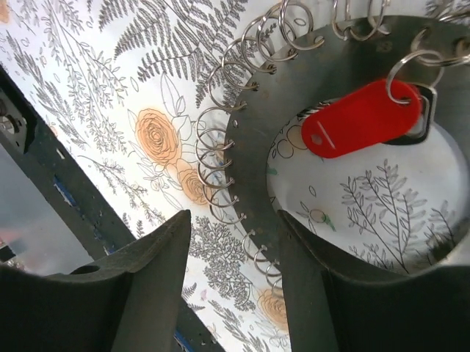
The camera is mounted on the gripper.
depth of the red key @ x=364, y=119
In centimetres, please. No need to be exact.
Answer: 11 centimetres
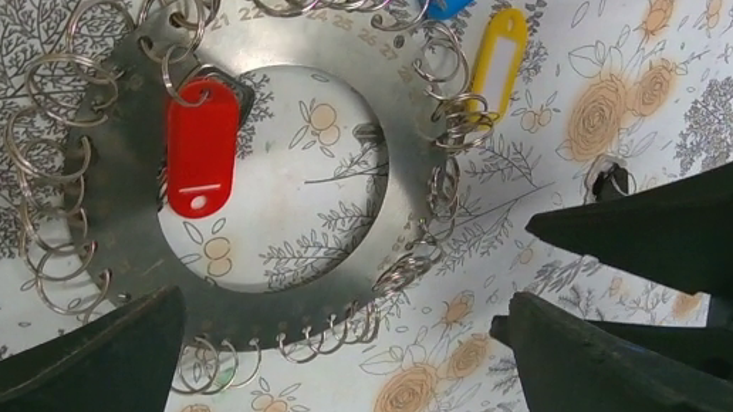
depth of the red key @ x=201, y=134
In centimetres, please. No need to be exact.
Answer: 17 centimetres
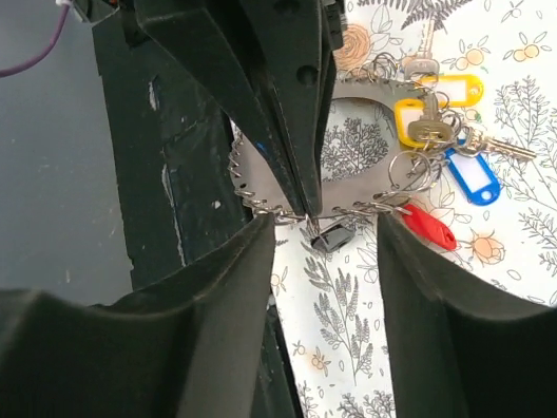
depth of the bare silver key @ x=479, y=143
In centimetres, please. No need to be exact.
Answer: 28 centimetres
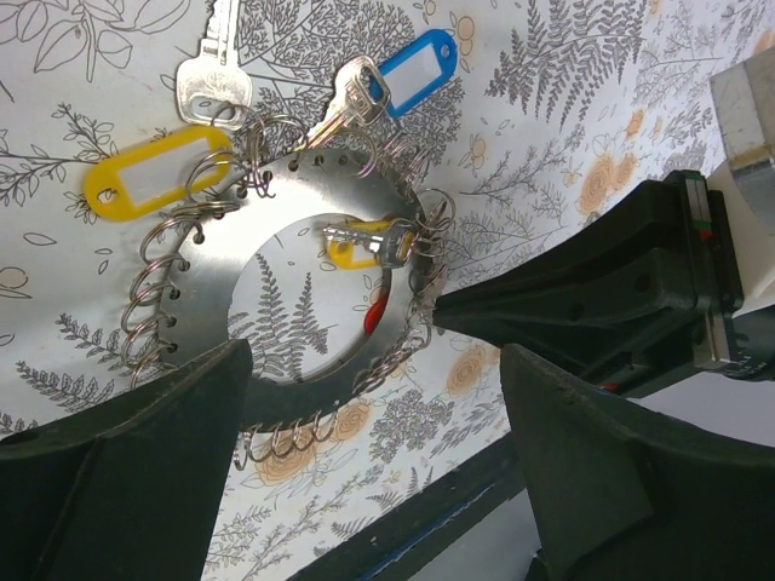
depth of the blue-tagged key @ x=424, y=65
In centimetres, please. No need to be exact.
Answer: 21 centimetres
